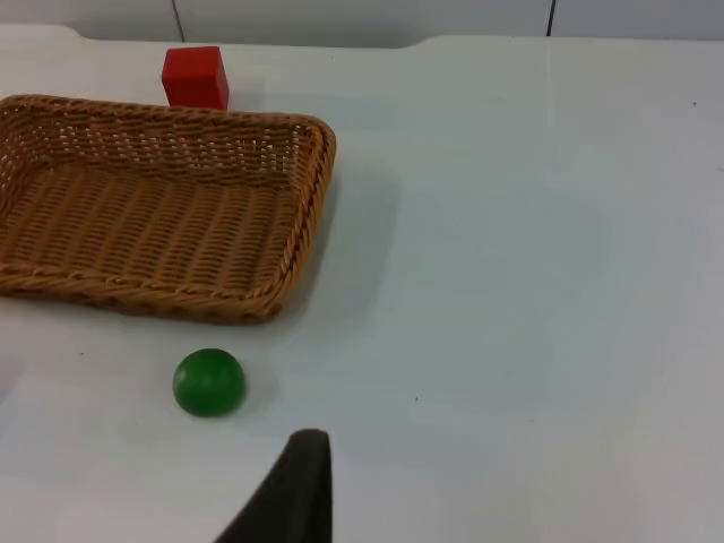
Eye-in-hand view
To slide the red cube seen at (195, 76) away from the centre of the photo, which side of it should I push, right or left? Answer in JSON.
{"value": "right"}

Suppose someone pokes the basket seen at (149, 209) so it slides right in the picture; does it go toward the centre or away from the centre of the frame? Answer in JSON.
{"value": "toward the centre"}

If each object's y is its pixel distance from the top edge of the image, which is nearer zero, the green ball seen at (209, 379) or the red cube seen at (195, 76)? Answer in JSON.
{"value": "the red cube"}

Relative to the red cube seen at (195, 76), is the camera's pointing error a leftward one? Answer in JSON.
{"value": "no"}

